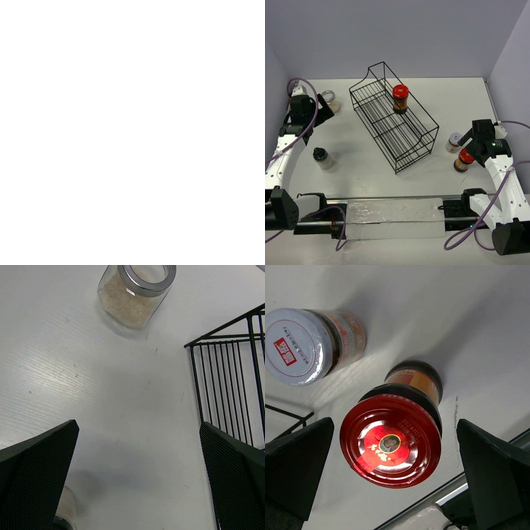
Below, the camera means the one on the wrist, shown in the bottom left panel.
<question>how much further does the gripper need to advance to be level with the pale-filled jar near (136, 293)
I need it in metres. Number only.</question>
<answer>0.171</answer>
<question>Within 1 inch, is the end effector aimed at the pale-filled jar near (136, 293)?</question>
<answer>Yes</answer>
